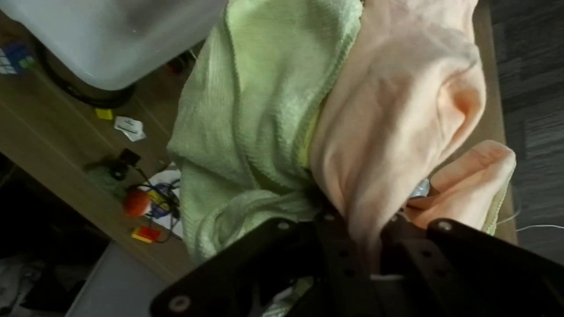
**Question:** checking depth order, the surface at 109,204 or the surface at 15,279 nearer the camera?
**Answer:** The surface at 109,204

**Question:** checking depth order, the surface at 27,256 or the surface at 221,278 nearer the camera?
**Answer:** The surface at 221,278

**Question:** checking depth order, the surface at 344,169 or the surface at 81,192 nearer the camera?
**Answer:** The surface at 344,169

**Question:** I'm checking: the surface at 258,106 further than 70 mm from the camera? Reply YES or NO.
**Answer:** YES

